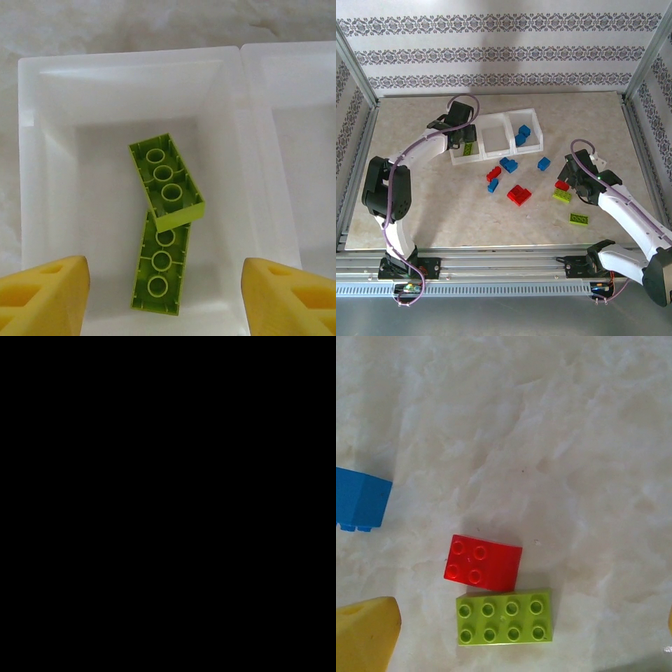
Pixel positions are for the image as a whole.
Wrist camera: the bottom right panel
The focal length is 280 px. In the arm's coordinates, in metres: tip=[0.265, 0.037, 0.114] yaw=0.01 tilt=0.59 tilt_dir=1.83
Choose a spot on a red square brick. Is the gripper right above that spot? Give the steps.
Red square brick: pixel (482, 563)
Going straight down, the gripper lands at: (557, 573)
Offset right in the image ≈ -0.049 m
Offset up in the image ≈ 0.008 m
Image right, in the arm's axes = (cos(yaw), sin(yaw)) = (cos(0.01), sin(0.01)) = (1.000, 0.010)
Image up, in the arm's axes = (-sin(yaw), cos(yaw)) = (-0.010, 1.000)
Move = offset right * image right + offset up * image up = -0.049 * (1.000, 0.010) + 0.008 * (-0.010, 1.000) = (-0.049, 0.008) m
Goal = tip + move = (0.265, 0.037) + (-0.049, 0.008) = (0.216, 0.045) m
Distance to move = sqrt((-0.049)^2 + 0.008^2) = 0.050 m
Lined up (within 0.02 m)? 0.050 >= 0.02, so no
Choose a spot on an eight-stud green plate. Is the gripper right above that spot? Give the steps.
Eight-stud green plate: pixel (504, 618)
Going straight down, the gripper lands at: (557, 573)
Offset right in the image ≈ -0.034 m
Offset up in the image ≈ -0.027 m
Image right, in the arm's axes = (cos(yaw), sin(yaw)) = (cos(0.01), sin(0.01)) = (1.000, 0.010)
Image up, in the arm's axes = (-sin(yaw), cos(yaw)) = (-0.010, 1.000)
Move = offset right * image right + offset up * image up = -0.034 * (1.000, 0.010) + (-0.027) * (-0.010, 1.000) = (-0.034, -0.027) m
Goal = tip + move = (0.265, 0.037) + (-0.034, -0.027) = (0.231, 0.010) m
Distance to move = sqrt((-0.034)^2 + (-0.027)^2) = 0.043 m
Lined up (within 0.02 m)? 0.043 >= 0.02, so no
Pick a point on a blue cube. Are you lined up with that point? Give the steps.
Blue cube: pixel (352, 498)
Going straight down, the gripper lands at: (557, 573)
Offset right in the image ≈ -0.141 m
Offset up in the image ≈ 0.053 m
Image right, in the arm's axes = (cos(yaw), sin(yaw)) = (cos(0.01), sin(0.01)) = (1.000, 0.010)
Image up, in the arm's axes = (-sin(yaw), cos(yaw)) = (-0.010, 1.000)
Move = offset right * image right + offset up * image up = -0.141 * (1.000, 0.010) + 0.053 * (-0.010, 1.000) = (-0.142, 0.052) m
Goal = tip + move = (0.265, 0.037) + (-0.142, 0.052) = (0.123, 0.089) m
Distance to move = sqrt((-0.142)^2 + 0.052^2) = 0.151 m
Lined up (within 0.02 m)? 0.151 >= 0.02, so no
